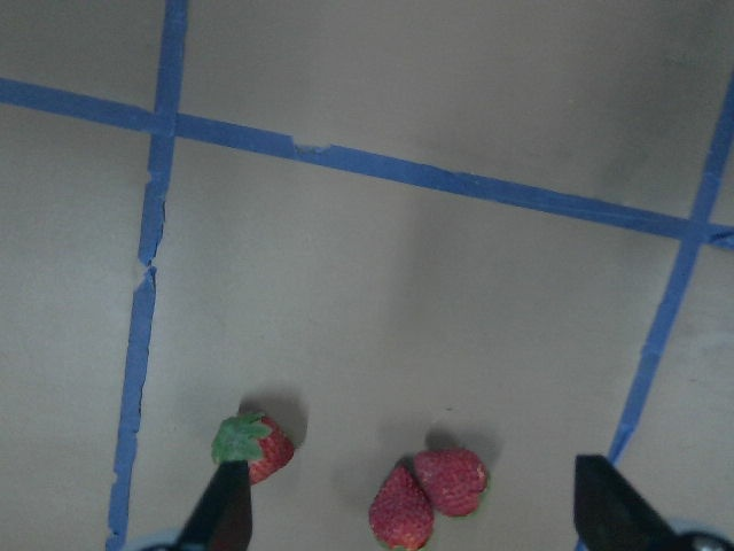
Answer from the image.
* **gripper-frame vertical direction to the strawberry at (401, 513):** down
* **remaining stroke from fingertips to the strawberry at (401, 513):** 8 cm
